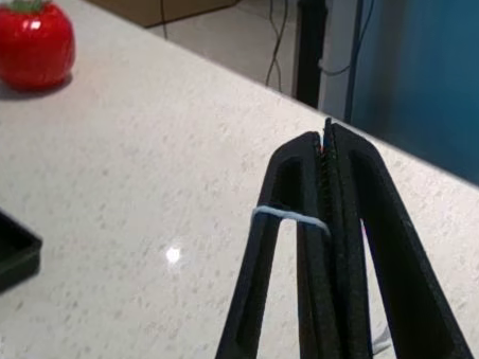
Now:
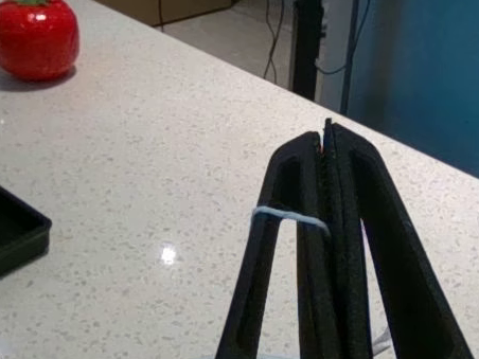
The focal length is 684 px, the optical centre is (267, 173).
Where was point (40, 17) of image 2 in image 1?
[35, 25]
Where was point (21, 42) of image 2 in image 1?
[15, 51]
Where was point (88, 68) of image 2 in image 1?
[84, 75]
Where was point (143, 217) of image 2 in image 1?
[138, 234]
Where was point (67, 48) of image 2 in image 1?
[62, 56]
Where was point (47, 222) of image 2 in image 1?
[38, 241]
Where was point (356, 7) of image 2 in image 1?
[360, 6]
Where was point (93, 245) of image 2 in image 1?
[86, 264]
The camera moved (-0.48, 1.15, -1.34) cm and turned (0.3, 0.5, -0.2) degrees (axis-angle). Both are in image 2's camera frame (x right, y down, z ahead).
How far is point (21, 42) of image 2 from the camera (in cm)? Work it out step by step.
Match in image 1: (15, 51)
Lens distortion: small
Without the rotation = (15, 51) rotated by (-0.3, -0.5, 0.2) degrees = (9, 53)
Parallax in x = 9 - 21 = -12 px
Pixels from centre = 9 - 267 = -258 px
Depth = (focal length * move right - pixels from centre * move ahead) / parallax = (684 * (-0.48) - (-258) * (-1.34)) / (-12) = (-328.32 - 345.72) / (-12) = -674.04 / (-12) = 56.2 cm
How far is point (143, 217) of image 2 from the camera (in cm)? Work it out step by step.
Match in image 1: (138, 234)
Lens distortion: small
Without the rotation = (138, 234) rotated by (-0.3, -0.5, 0.2) degrees = (132, 237)
Parallax in y = 237 - 217 = 20 px
Pixels from centre = 237 - 173 = 64 px
Depth = (focal length * move down - pixels from centre * move ahead) / parallax = (684 * 1.15 - 64 * (-1.34)) / 20 = (786.6 - (-85.76)) / 20 = 872.36 / 20 = 43.6 cm
